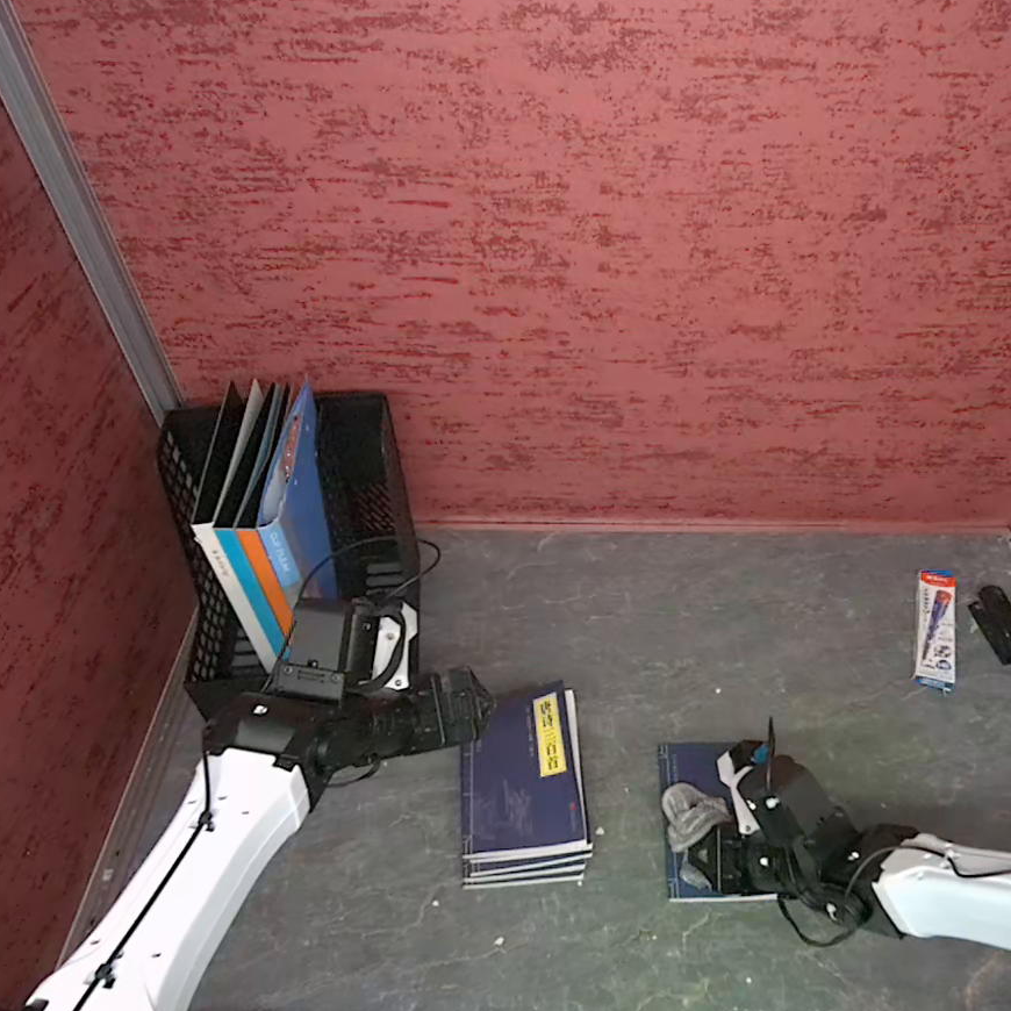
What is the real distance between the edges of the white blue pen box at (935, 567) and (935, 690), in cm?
18.9
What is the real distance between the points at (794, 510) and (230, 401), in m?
0.770
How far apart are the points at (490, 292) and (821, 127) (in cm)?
38.6
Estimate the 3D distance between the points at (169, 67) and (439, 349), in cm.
37.1
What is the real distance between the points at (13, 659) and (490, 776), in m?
0.483
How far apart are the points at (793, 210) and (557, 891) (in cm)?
76.7
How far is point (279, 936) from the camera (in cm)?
86.8
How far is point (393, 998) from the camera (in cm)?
82.8
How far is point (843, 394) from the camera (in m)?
1.079
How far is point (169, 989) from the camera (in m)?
0.434
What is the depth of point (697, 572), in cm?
119.0
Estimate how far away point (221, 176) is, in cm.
87.6
